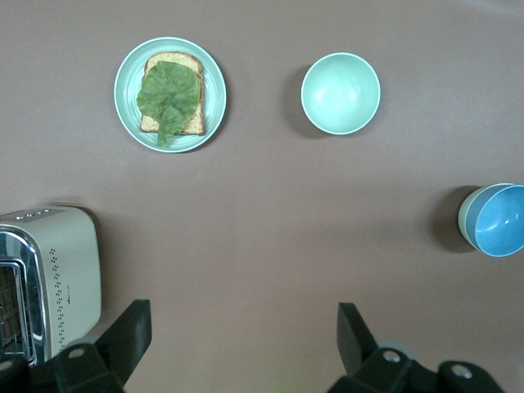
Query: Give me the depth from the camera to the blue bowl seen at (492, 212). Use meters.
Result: 0.599 meters
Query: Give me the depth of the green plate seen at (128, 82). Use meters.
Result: 0.565 meters
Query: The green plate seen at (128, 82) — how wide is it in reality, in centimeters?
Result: 19.9 centimeters
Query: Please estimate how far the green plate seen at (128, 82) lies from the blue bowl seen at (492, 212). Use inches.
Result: 28.3 inches
